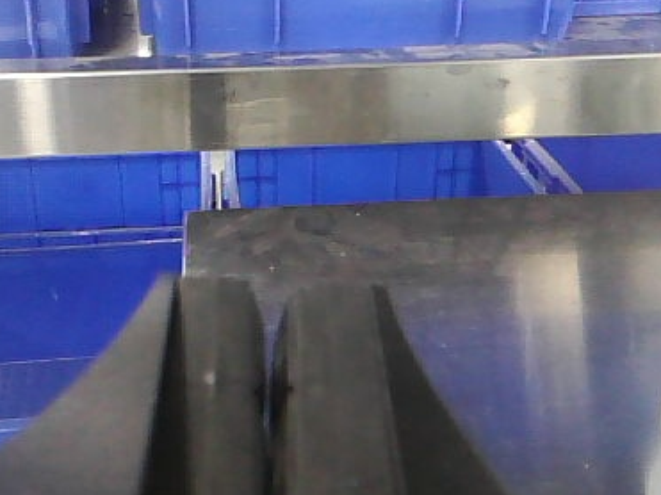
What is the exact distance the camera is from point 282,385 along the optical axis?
9.7 centimetres

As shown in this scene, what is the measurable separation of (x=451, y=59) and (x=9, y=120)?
1.014 ft

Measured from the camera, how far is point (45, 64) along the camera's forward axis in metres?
0.588

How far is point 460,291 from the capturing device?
0.545m

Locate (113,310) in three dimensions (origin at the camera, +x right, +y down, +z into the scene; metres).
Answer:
(-0.305, 0.090, 1.228)

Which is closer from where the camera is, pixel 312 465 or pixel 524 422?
pixel 312 465

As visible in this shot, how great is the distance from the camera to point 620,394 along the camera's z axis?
46.8cm

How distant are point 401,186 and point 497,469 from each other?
1065 mm

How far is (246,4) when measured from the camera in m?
0.610

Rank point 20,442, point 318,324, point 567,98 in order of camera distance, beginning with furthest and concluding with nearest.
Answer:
point 567,98, point 318,324, point 20,442

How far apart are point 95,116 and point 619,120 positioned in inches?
14.60

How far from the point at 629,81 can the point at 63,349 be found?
0.886 m

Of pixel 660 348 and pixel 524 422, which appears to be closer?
pixel 524 422

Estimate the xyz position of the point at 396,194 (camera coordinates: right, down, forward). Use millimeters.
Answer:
(107, -86, 1450)

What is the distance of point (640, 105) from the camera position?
64.5 centimetres

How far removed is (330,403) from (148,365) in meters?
0.019

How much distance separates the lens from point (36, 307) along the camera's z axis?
1208 mm

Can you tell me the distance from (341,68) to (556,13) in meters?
0.170

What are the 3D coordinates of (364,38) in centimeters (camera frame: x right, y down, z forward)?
(2.5, -15.3, 63.5)

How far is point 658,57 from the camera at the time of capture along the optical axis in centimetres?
63.1

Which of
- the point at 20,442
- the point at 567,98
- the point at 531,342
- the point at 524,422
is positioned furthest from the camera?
the point at 567,98

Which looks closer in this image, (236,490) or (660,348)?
(236,490)

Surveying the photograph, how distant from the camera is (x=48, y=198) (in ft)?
5.179
